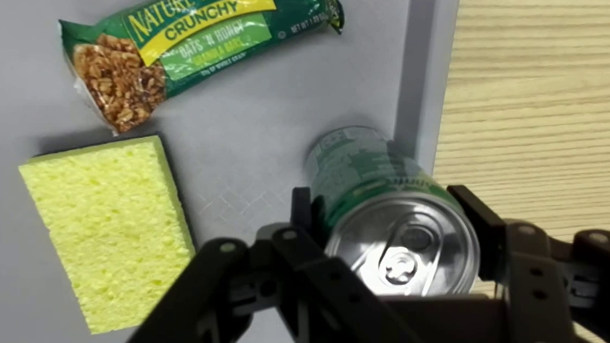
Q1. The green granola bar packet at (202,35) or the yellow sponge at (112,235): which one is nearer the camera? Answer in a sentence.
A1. Between the green granola bar packet at (202,35) and the yellow sponge at (112,235), the one closer to the camera is the green granola bar packet.

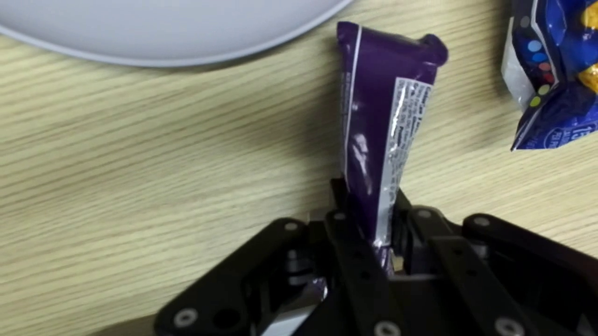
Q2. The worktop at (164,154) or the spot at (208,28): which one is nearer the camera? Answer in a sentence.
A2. Between the worktop at (164,154) and the spot at (208,28), the one closer to the camera is the spot at (208,28).

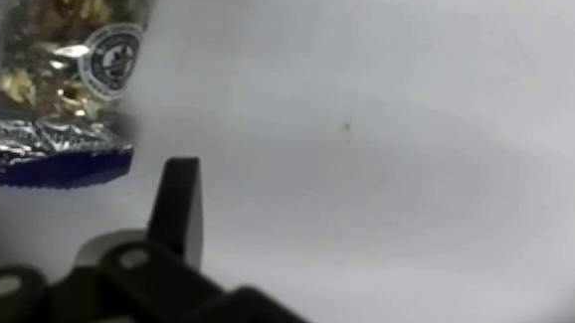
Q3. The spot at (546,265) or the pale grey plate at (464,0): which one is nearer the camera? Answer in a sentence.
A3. Between the spot at (546,265) and the pale grey plate at (464,0), the one closer to the camera is the pale grey plate at (464,0).

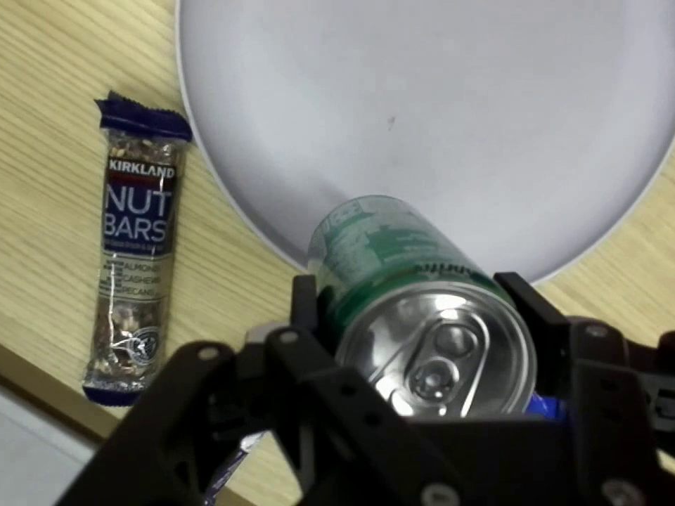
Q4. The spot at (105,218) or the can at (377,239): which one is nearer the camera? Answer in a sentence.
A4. Between the spot at (105,218) and the can at (377,239), the one closer to the camera is the can at (377,239).

